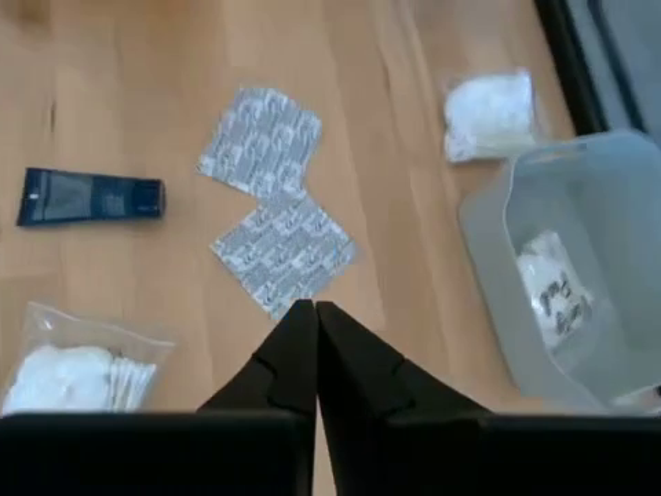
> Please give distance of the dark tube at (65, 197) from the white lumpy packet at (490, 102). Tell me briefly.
Approximately 35.4 centimetres.
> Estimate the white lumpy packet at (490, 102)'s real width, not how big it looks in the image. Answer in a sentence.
It's about 7.8 centimetres across.
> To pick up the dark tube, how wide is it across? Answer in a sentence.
I'd say 3.3 centimetres.
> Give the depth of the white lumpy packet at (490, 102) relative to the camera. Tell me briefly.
38.5 centimetres, roughly.
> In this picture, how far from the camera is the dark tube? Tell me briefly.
Roughly 31.8 centimetres.
